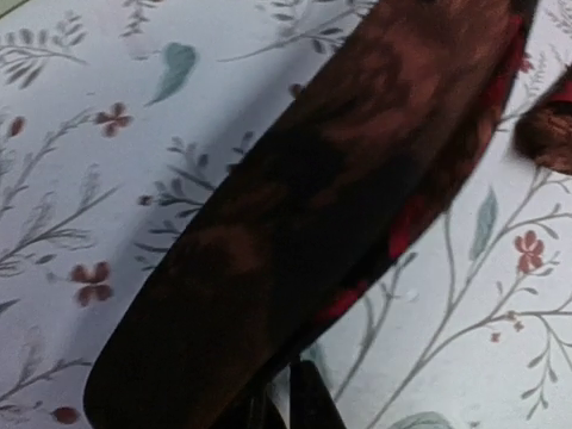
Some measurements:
Question: What lateral and vertical jog brings the TCP onto the line toward the floral cloth at (64, 143) (millimetres)?
Answer: Left 73 mm, up 42 mm.

Question: How far is the floral cloth at (64, 143) in front of your fingers, counting only the gripper's forward direction (millimetres)?
Answer: 54 mm.

